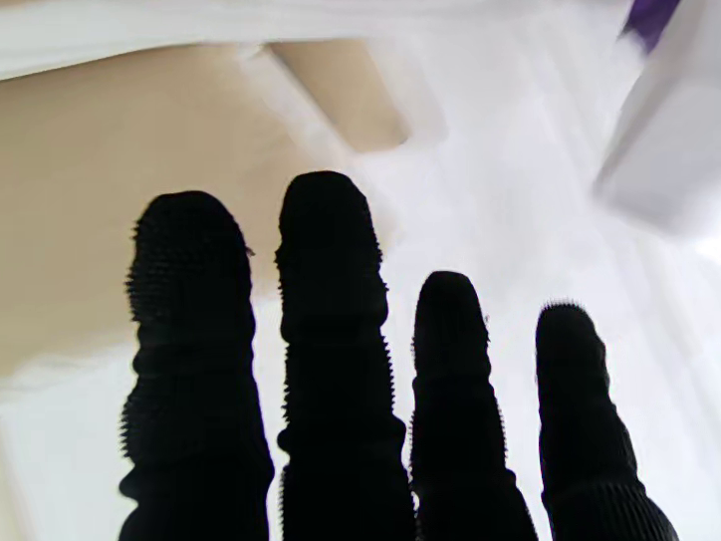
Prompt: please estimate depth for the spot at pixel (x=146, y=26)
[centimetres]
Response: 42.2 cm

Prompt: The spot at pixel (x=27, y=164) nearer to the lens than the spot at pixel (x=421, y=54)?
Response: yes

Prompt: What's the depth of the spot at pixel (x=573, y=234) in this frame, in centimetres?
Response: 54.6 cm

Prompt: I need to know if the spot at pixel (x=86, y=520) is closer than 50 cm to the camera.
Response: yes

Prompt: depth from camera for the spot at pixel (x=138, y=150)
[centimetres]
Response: 41.0 cm

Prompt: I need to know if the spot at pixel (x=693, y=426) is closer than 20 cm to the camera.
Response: no

